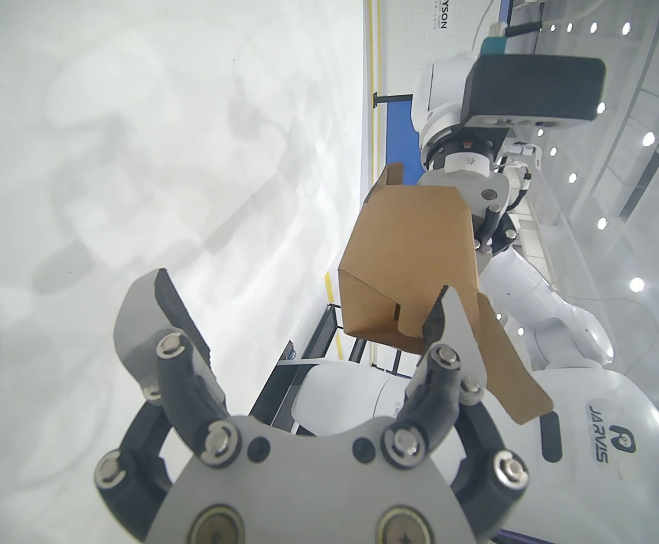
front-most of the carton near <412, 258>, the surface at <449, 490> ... The surface at <449, 490>.
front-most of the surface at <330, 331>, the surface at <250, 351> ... The surface at <250, 351>.
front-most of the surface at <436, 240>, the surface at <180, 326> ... The surface at <180, 326>.
